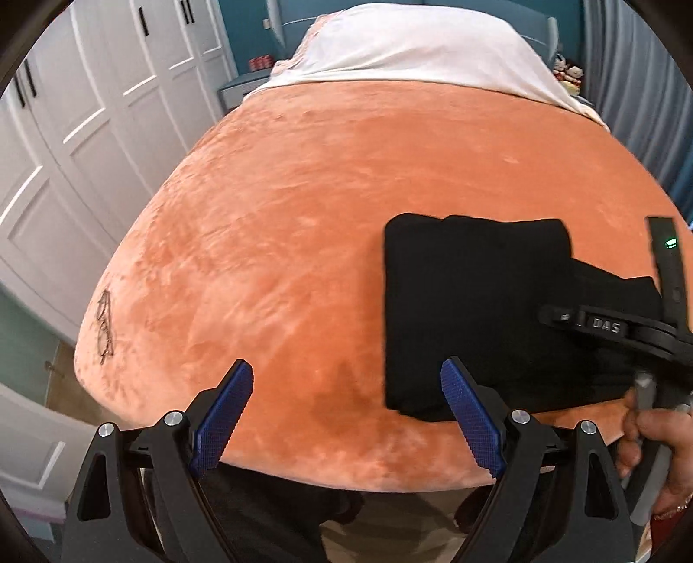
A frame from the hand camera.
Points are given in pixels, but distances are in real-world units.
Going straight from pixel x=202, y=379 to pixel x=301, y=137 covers 52.7 cm.
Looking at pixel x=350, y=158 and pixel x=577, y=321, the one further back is pixel x=350, y=158.
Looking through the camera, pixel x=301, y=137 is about 52.9 cm away.
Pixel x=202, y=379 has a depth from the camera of 24.5 cm.
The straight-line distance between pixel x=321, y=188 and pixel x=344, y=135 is 20.6 cm.
